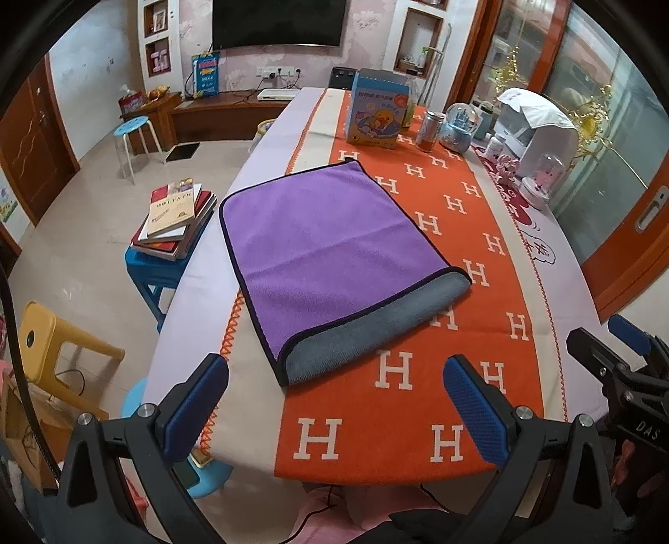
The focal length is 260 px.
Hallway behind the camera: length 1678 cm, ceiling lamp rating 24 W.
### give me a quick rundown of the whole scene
A fisheye view of a home living area, with a long table in the middle covered by an orange and white cloth with H letters and a two-tone cloth on top. Small stools, a stack of books and a wall-mounted TV are around it, with doors on both sides. Dark gripper jaws with blue pads reach in from the bottom and right edges.

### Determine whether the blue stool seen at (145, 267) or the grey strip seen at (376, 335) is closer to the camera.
the grey strip

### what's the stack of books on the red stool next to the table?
The stool under the books is blue, not red, and the top book has a tan cover.

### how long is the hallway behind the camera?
1678 cm

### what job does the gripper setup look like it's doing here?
It looks like a cloth-folding task, with two grippers working on a towel laid on the table.

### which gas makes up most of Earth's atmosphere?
Nitrogen

